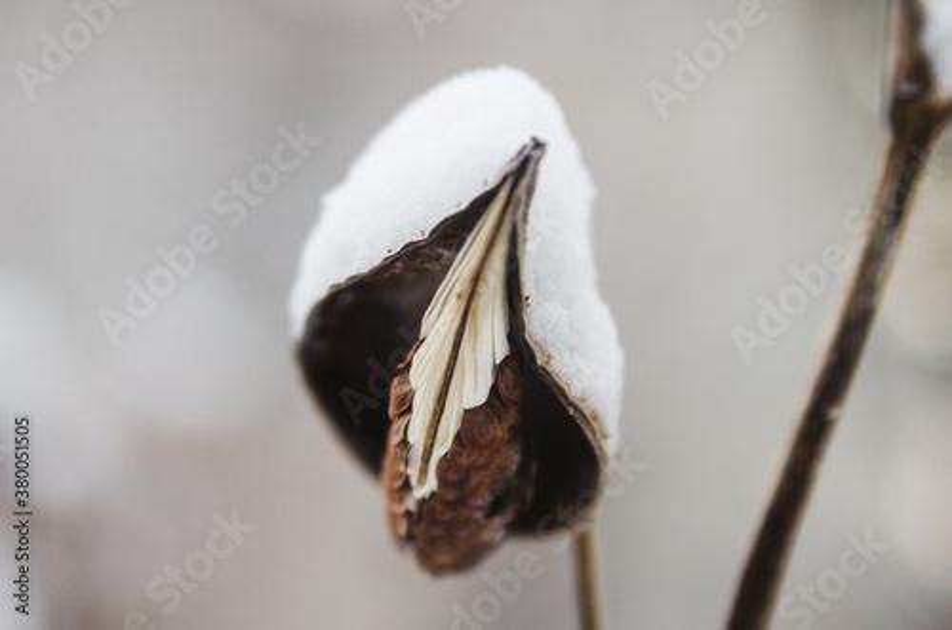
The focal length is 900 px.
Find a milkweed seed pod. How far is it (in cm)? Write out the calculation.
Location: (467, 320)
Opposite edges: (452, 80), (478, 560)
Apparent size = √((478 − 452)² + (560 − 80)²) = 481 px
True size ≈ 7.5 cm
Distance = focal length × true size / apparent size = 900 × 7.5 / 481 = 14.0 cm
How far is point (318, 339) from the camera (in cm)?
15.9
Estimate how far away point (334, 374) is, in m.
0.16
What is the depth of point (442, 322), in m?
0.13
